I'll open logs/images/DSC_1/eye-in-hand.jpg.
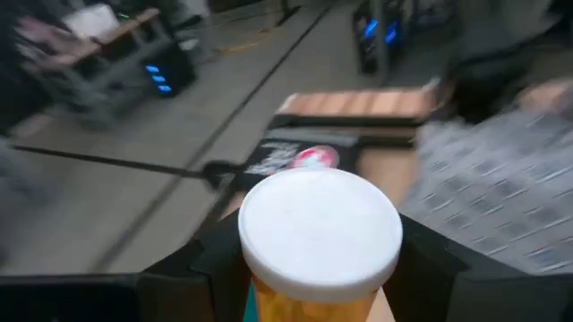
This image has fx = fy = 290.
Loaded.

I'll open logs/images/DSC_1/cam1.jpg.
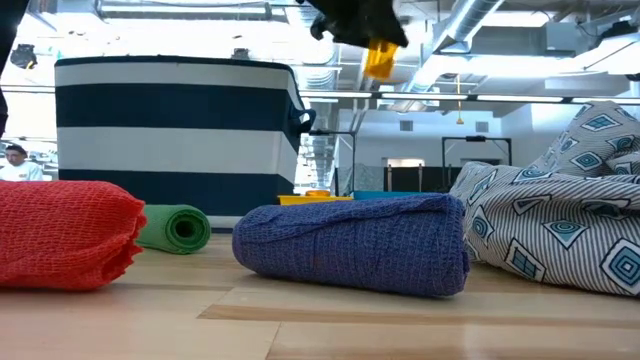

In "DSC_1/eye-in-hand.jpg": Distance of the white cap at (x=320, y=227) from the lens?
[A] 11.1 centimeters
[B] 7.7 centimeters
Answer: B
